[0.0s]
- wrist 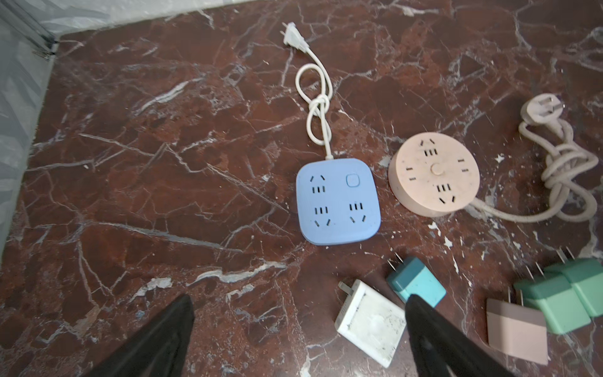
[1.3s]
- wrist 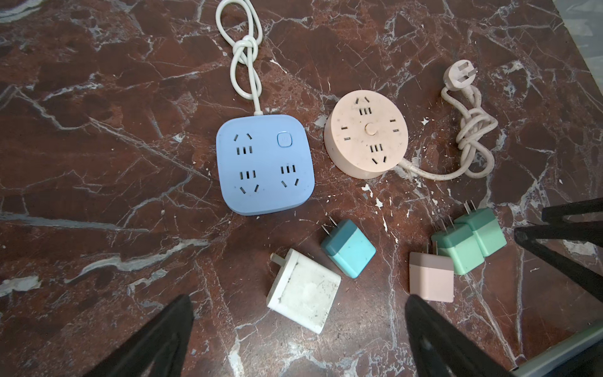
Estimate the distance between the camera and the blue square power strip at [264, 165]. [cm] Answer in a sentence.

The z-distance from the camera to the blue square power strip at [264, 165] is 22.2 centimeters.

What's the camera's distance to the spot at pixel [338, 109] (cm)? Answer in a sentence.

The spot at pixel [338, 109] has a depth from the camera of 25.4 centimeters.

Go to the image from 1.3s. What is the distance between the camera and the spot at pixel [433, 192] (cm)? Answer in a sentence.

By my estimate, the spot at pixel [433, 192] is 28.8 centimeters from the camera.

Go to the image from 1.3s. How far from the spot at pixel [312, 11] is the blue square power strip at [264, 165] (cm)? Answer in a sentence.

Between the blue square power strip at [264, 165] and the spot at pixel [312, 11], the distance is 24.8 centimeters.

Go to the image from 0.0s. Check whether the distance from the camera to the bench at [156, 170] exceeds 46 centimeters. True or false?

false

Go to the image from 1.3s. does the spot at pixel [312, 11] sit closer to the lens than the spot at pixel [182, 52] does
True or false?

false

